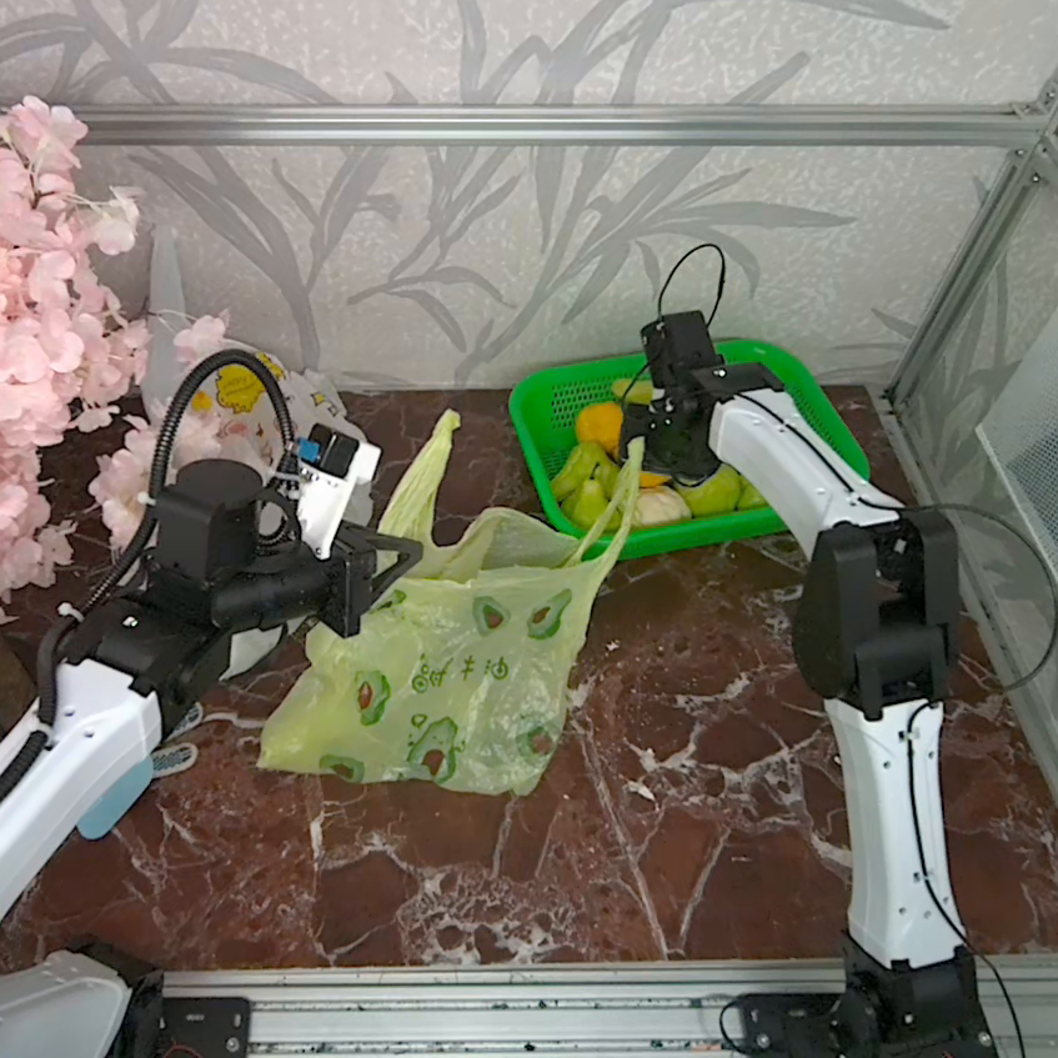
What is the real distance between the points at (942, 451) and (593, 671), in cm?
59.7
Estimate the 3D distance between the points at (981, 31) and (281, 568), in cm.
86.5
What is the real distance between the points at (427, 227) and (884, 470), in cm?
64.9
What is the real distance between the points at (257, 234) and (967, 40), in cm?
77.4
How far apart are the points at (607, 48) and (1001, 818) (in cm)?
84.2
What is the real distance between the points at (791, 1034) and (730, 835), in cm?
16.7
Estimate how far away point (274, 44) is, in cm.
92.0
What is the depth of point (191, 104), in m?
0.962
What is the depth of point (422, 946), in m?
0.805
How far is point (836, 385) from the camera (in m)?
1.270
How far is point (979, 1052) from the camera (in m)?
0.744
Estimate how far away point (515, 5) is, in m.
0.894
